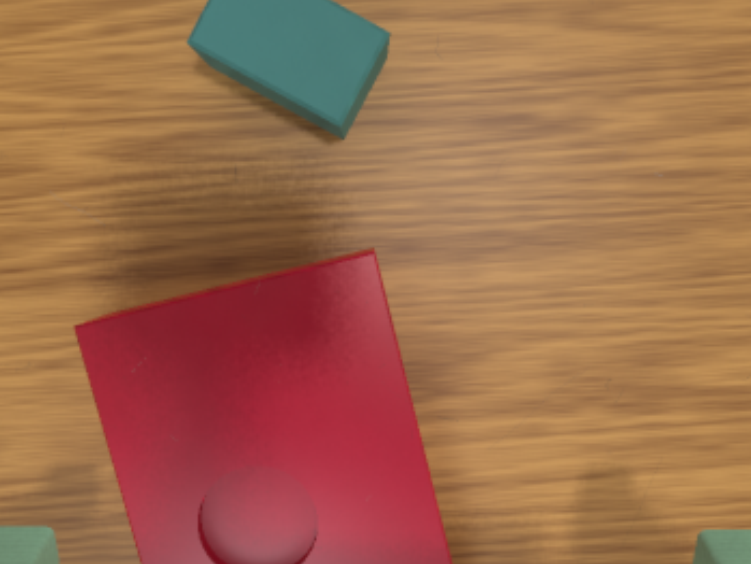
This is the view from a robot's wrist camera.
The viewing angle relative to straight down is 4°.
